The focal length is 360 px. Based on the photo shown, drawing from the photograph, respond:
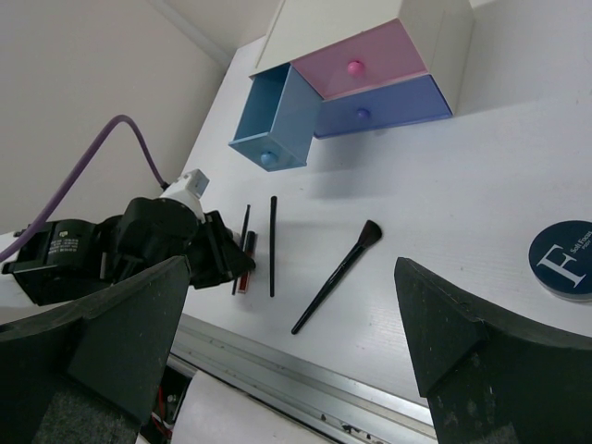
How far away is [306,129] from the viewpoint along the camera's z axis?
47.2 cm

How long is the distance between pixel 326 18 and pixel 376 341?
38.0 cm

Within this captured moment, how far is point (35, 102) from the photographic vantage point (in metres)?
0.734

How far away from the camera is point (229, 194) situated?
0.706m

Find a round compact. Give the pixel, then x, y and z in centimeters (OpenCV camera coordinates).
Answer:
[564,260], at (21.2, 3.3, 29.3)

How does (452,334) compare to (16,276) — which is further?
(16,276)

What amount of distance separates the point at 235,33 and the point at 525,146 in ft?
2.726

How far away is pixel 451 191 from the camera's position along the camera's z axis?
412 mm

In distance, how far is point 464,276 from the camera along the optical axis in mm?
364

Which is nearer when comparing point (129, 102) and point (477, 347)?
point (477, 347)

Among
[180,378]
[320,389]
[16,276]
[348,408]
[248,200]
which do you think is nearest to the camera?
[16,276]

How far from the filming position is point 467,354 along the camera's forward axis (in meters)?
0.083

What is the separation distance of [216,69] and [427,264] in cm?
89.6

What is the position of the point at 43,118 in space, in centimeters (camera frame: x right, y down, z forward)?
(-54.0, -20.9, 74.5)

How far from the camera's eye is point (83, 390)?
0.080 m

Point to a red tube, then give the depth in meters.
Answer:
(244, 284), 0.564 meters

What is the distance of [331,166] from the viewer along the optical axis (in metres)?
0.557

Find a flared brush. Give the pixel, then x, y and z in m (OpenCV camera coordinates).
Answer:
[335,280], at (0.039, 0.077, 0.455)

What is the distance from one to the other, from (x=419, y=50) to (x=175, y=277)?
353mm

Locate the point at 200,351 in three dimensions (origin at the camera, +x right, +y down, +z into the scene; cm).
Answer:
(-16.8, 21.3, 58.4)
